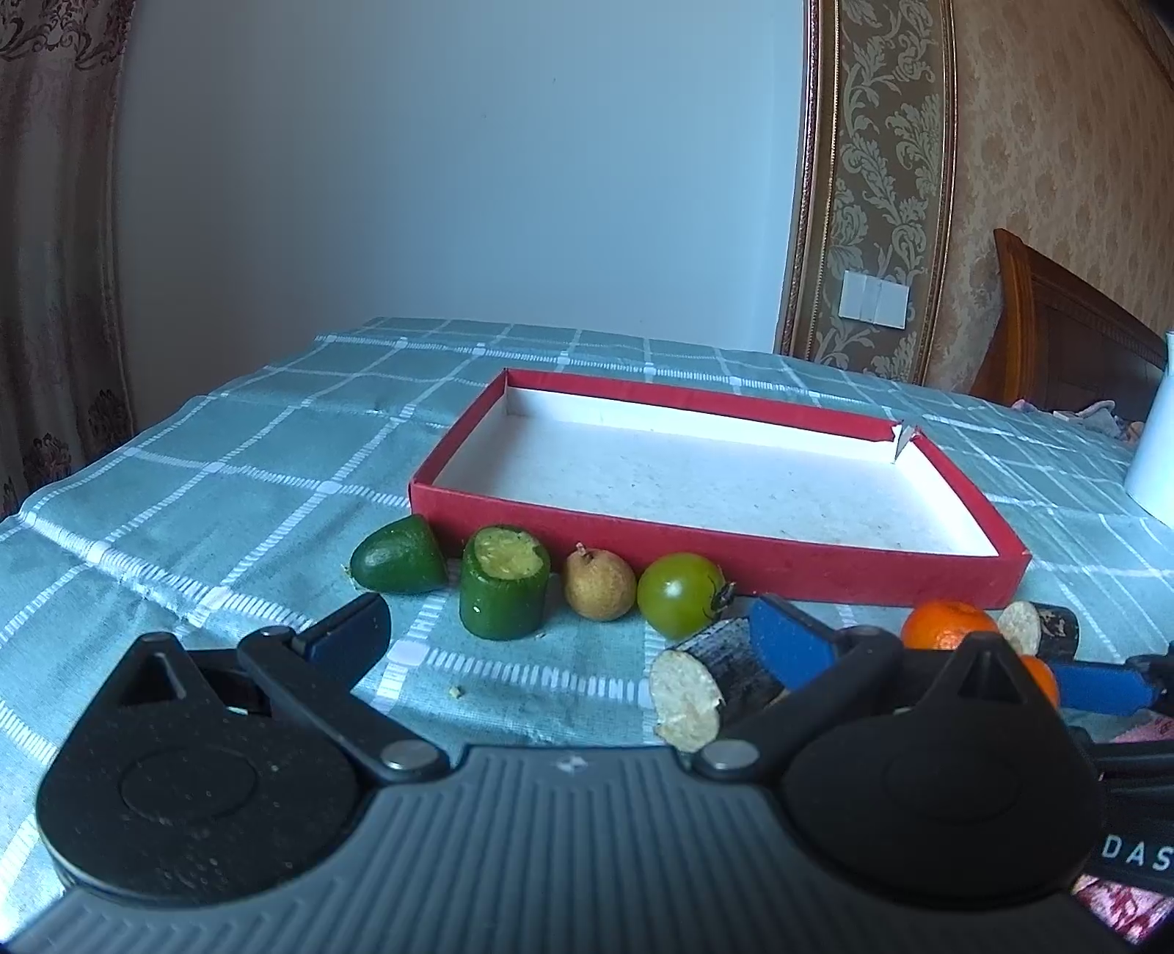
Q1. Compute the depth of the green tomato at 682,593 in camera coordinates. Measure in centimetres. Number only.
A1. 19.0

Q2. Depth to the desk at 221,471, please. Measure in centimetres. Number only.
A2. 28.6

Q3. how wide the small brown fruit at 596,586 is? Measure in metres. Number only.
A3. 0.029

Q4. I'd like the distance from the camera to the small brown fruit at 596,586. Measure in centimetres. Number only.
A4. 20.2

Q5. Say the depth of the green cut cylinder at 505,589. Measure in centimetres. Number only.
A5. 18.7

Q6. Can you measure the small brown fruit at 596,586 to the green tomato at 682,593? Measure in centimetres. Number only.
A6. 3.2

